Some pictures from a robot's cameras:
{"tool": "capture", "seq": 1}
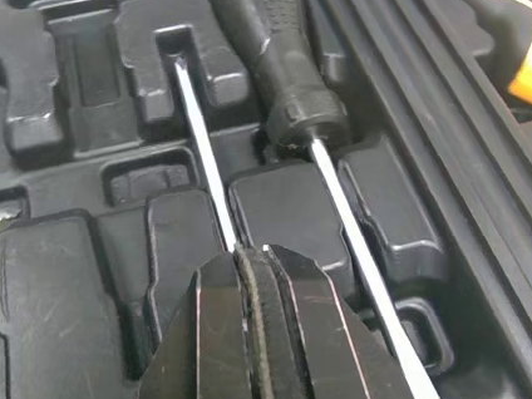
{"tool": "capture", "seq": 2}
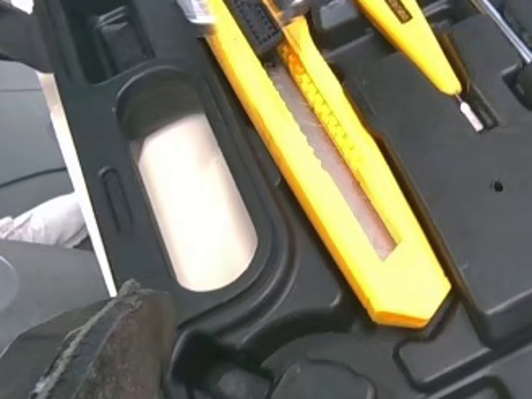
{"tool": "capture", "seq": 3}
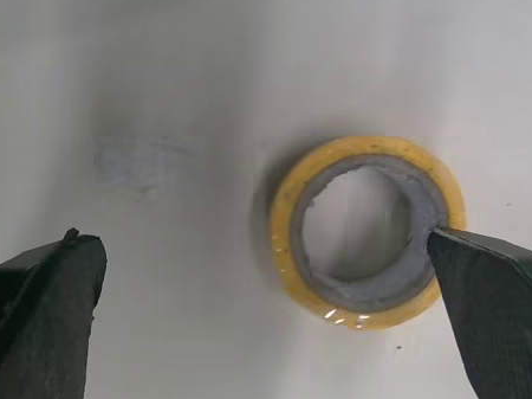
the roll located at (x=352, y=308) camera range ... 0.123 m
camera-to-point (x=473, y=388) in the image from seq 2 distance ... 0.152 m
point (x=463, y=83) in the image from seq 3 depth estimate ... 0.126 m
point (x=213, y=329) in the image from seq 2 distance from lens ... 0.162 m
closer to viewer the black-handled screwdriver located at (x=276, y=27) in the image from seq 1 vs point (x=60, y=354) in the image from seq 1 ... point (x=60, y=354) in the image from seq 1
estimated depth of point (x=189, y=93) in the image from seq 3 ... 0.126 m
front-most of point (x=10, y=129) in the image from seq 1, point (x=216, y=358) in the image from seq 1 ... point (x=216, y=358) in the image from seq 1
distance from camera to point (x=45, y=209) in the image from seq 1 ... 0.120 m
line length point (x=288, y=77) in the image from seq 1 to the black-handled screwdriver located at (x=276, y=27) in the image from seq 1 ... 0.017 m
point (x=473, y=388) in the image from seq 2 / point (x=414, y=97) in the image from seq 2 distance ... 0.085 m
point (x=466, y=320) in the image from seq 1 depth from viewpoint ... 0.105 m
